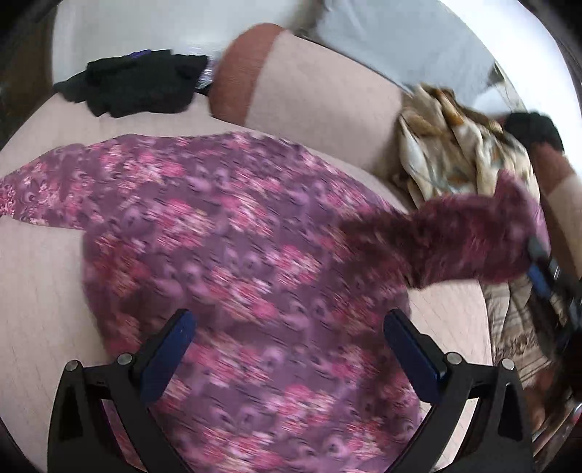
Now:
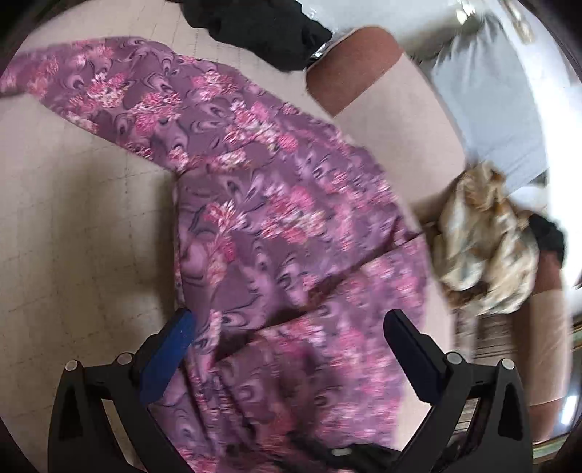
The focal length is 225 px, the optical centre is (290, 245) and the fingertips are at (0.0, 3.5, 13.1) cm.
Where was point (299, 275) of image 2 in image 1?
[202, 271]
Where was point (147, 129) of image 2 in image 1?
[73, 210]
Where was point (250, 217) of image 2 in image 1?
[146, 239]
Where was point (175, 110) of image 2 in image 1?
[90, 189]
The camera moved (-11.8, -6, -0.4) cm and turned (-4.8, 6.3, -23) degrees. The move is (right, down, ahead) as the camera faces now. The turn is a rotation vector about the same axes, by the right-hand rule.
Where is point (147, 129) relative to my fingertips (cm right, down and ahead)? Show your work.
Same point in image 1: (73, 210)
Lens distortion: too large to triangulate
Estimated depth ~ 14.2 cm
Right of the camera ~ -12.1 cm
Down from the camera ~ -9.8 cm
From the fingertips = (right, down, depth) - fingertips = (-12.1, -9.8, 14.2) - (0.0, 3.5, 13.1) = (-12.1, -13.3, 1.1) cm
Is that point where the fingertips would close? no
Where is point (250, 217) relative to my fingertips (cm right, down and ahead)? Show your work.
Same point in image 1: (146, 239)
Lens distortion: too large to triangulate
Estimated depth ~ 17.6 cm
Right of the camera = (x - centre x) * depth / focal length = (250 - 290) * 17.6 / 225 = -3.1 cm
Down from the camera = (y - centre y) * depth / focal length = (217 - 245) * 17.6 / 225 = -2.2 cm
From the fingertips = (right, down, depth) - fingertips = (-3.1, -2.2, 17.6) - (0.0, 3.5, 13.1) = (-3.1, -5.7, 4.5) cm
Is that point where the fingertips would close? no
